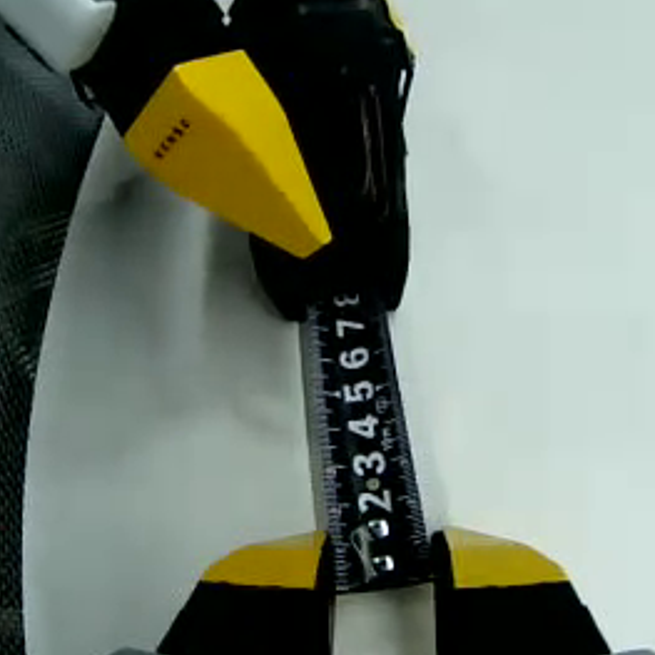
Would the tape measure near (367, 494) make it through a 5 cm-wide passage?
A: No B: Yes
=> B
